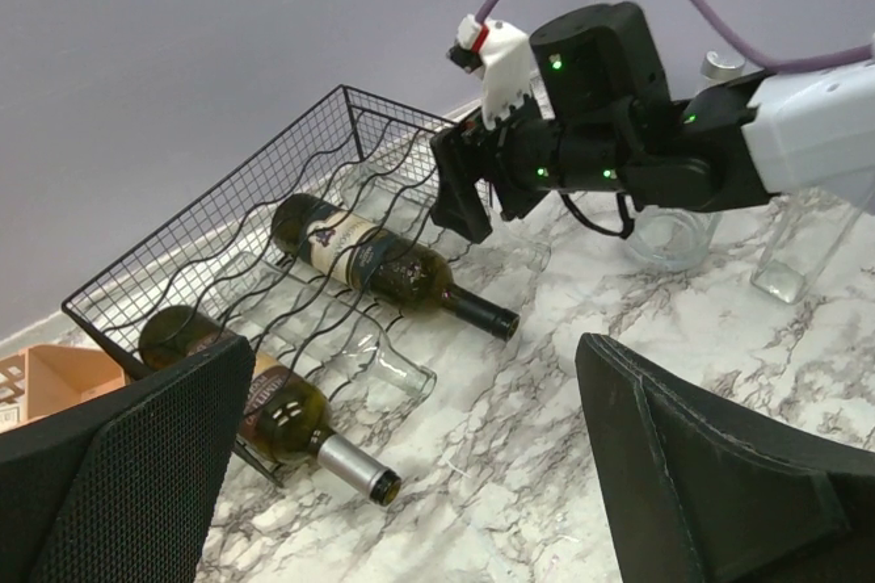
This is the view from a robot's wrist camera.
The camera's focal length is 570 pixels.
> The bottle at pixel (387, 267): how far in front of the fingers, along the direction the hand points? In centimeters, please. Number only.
28.4
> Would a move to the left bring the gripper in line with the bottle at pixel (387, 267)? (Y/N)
Y
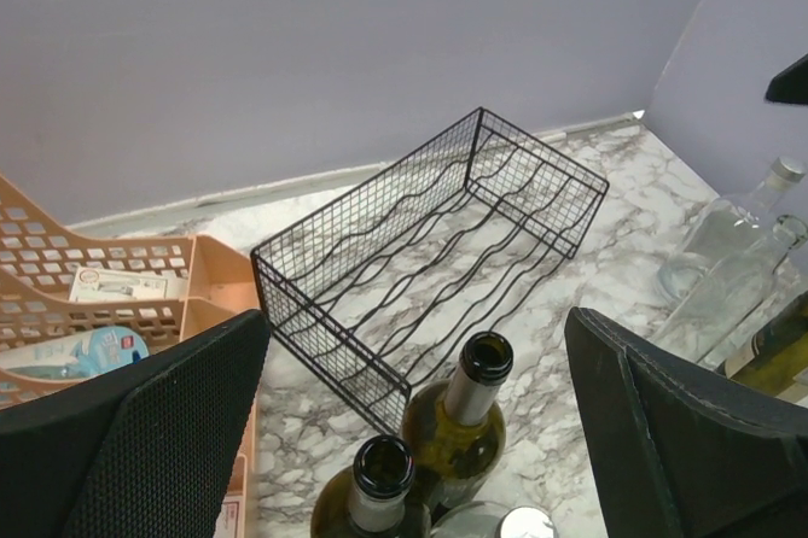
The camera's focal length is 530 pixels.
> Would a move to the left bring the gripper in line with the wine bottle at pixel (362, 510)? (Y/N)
Y
